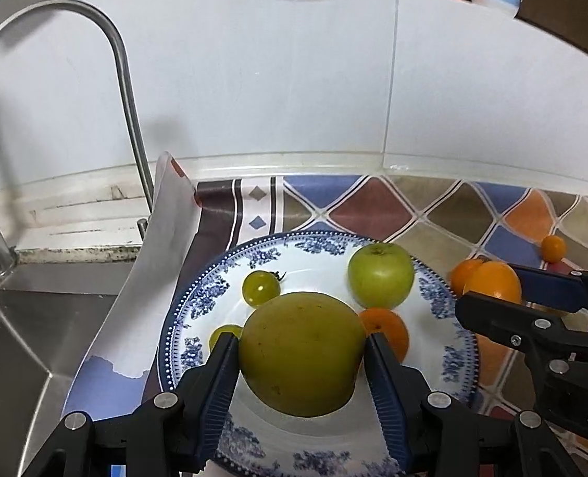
The estimated depth of pixel 576,282 from the camera is 110 millimeters.
Of the two, pixel 239,48 and pixel 431,393, the one nearest the camera is pixel 431,393.
Of the two, pixel 33,245 and pixel 437,318, the one nearest the camera is pixel 437,318.
A straight line from pixel 437,318 to pixel 431,393 would be 159 millimeters long.
Pixel 239,48 and pixel 547,249 sit about 381 millimeters from each other.
The distance between the lens and pixel 547,249 is 271 millimeters.
From the viewpoint of this photo, pixel 318,315 is 106 millimeters away.
Straight-line distance, pixel 576,282 to pixel 33,245: 531 millimeters.
